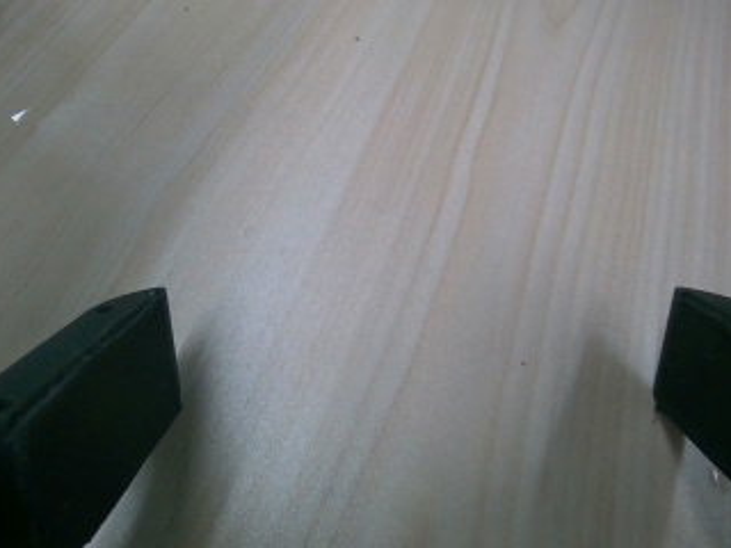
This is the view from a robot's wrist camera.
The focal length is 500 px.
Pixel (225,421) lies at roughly 97 millimetres from the camera.
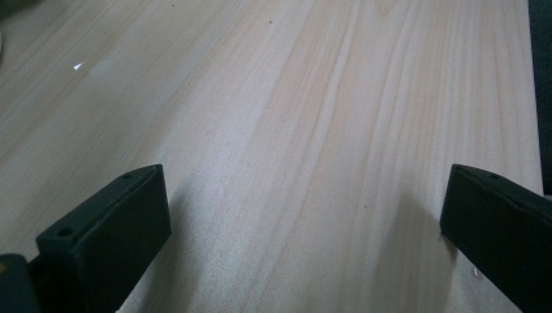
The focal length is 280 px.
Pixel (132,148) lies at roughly 112 millimetres from the camera.
